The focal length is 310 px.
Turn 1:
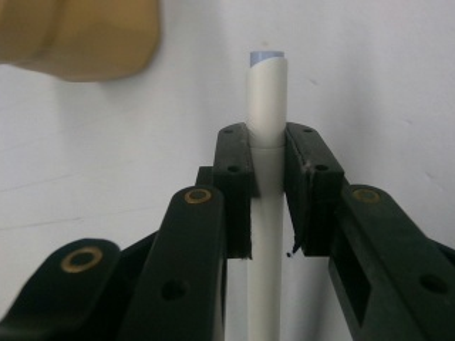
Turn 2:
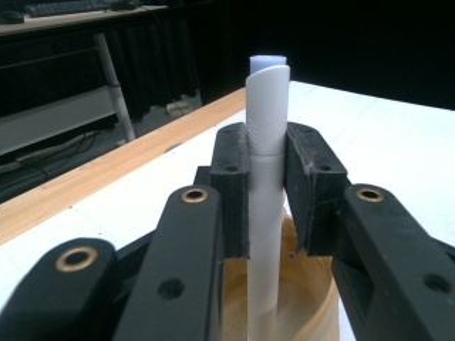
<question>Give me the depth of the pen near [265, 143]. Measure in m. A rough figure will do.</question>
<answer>Approximately 0.11 m.</answer>
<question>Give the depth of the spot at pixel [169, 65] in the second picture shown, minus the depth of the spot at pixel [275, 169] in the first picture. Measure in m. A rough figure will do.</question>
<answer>2.05 m.</answer>
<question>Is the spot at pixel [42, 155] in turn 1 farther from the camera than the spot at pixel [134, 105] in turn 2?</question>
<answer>No.</answer>
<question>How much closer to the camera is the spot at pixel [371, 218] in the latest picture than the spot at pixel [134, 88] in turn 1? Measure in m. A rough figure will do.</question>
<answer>0.11 m.</answer>
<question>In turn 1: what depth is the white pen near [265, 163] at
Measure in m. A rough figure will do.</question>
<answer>Approximately 0.11 m.</answer>
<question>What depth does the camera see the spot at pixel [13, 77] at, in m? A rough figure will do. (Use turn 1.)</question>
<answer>Approximately 0.24 m.</answer>
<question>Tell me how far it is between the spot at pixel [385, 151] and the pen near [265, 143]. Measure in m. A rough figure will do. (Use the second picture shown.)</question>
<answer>Approximately 0.27 m.</answer>
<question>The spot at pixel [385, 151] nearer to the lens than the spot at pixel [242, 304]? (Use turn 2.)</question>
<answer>No.</answer>
